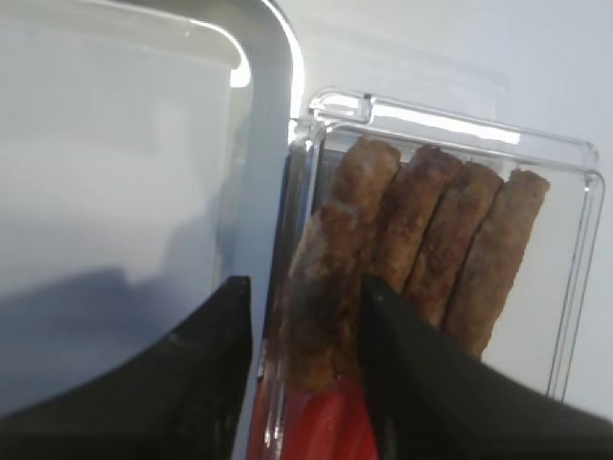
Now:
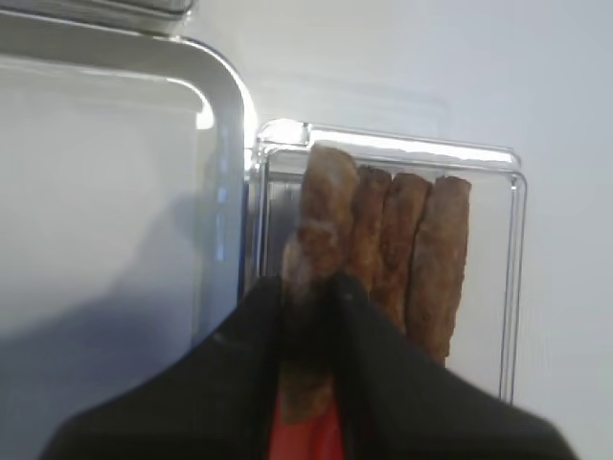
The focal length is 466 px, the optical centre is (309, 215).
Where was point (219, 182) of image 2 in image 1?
[252, 153]
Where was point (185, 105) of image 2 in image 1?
[219, 58]
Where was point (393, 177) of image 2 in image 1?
[462, 166]
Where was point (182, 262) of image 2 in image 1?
[203, 241]
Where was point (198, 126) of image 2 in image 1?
[232, 84]
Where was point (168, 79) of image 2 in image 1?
[202, 23]
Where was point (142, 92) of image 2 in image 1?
[170, 37]
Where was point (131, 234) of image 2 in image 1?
[148, 205]
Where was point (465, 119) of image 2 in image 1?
[526, 101]
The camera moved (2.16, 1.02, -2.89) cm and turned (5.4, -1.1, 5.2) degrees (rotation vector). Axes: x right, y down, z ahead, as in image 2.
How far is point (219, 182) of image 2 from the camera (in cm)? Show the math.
Match in image 1: (252, 153)
Lens distortion: small
With the camera's turn undone = (252, 153) rotated by (-5.4, 1.1, -5.2) degrees = (258, 202)
Disparity in x = 258 - 219 = 39 px
Pixels from centre = 258 - 309 = -51 px
Depth = (focal length * move right - pixels from centre * move ahead) / disparity = (466 * 2.16 - (-51) * (-2.89)) / 39 = (1006.56 - 147.39) / 39 = 859.17 / 39 = 22.0 cm
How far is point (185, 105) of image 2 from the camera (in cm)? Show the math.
Match in image 1: (219, 58)
Lens distortion: small
With the camera's turn undone = (219, 58) rotated by (-5.4, 1.1, -5.2) degrees = (219, 114)
Disparity in x = 219 - 185 = 34 px
Pixels from centre = 219 - 309 = -90 px
Depth = (focal length * move right - pixels from centre * move ahead) / disparity = (466 * 2.16 - (-90) * (-2.89)) / 34 = (1006.56 - 260.1) / 34 = 746.46 / 34 = 22.0 cm
